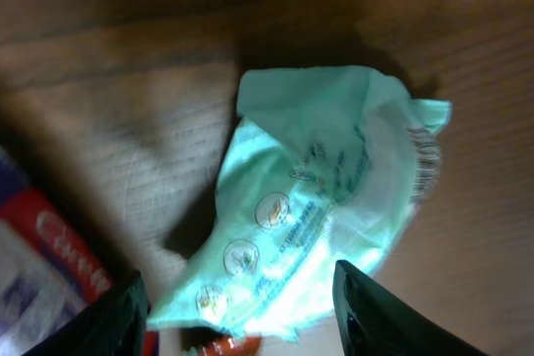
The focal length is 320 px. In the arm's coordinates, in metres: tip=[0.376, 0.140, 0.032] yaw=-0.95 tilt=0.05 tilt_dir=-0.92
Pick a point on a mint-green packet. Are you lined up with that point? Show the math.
Mint-green packet: at (329, 172)
Spot straight below the gripper: (228, 262)
Gap right in the image ≈ 0.032 m
Gap up in the image ≈ 0.030 m
Image right, in the arm's axes = (cos(yaw), sin(yaw)) = (cos(-0.95), sin(-0.95)) = (0.582, -0.813)
Image up, in the arm's axes = (-sin(yaw), cos(yaw)) = (0.813, 0.582)
Move = gap right × image right + gap up × image up = 0.032 × (0.582, -0.813) + 0.030 × (0.813, 0.582) = (0.043, -0.009) m
Target = tip + move = (0.376, 0.140) + (0.043, -0.009) = (0.419, 0.131) m
Distance to move = √(0.043² + (-0.009)²) = 0.044 m
Lined up (within 0.02 m)? 0.044 ≥ 0.02, so no
